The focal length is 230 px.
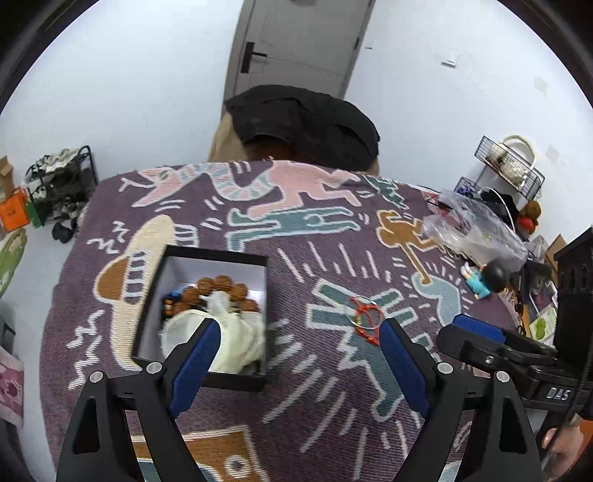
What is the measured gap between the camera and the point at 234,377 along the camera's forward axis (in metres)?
0.139

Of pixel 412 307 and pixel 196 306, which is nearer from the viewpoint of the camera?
pixel 196 306

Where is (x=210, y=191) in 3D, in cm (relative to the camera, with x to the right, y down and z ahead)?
(-15.3, -11.6, 36.7)

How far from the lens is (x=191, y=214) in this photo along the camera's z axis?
317 mm

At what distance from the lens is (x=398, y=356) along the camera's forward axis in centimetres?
8.7

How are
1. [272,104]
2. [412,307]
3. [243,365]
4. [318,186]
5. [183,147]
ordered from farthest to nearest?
[183,147] > [272,104] > [318,186] > [412,307] > [243,365]

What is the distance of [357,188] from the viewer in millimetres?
486

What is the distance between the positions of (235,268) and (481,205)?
55.4cm

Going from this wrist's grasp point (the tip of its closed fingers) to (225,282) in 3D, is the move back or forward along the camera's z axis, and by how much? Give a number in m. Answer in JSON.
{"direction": "forward", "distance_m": 0.073}

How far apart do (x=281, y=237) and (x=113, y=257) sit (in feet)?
0.792

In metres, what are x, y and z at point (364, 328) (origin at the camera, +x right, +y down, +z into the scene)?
(0.075, 0.080, 0.244)

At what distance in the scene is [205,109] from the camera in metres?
1.218

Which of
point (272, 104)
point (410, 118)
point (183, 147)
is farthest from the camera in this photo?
point (183, 147)

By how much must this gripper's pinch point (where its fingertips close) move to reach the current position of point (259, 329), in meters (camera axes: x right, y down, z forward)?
(-0.029, 0.020, 0.038)

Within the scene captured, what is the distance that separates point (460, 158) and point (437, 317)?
87.8cm

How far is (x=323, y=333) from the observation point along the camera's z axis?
237mm

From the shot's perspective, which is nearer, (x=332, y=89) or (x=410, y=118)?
(x=410, y=118)

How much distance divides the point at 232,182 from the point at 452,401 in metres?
0.426

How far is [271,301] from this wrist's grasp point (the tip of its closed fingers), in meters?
0.125

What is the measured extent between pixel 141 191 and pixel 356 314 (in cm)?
39.8

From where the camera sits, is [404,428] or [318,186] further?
[318,186]

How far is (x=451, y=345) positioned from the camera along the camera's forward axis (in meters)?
0.106

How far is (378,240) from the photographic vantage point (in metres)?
0.376

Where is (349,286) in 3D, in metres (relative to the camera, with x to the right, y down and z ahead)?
(0.066, 0.038, 0.291)

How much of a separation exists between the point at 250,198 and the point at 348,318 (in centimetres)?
25.1

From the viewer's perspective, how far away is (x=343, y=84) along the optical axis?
136.0 centimetres

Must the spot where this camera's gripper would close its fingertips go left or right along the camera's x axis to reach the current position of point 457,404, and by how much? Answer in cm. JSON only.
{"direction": "right", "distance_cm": 5.2}
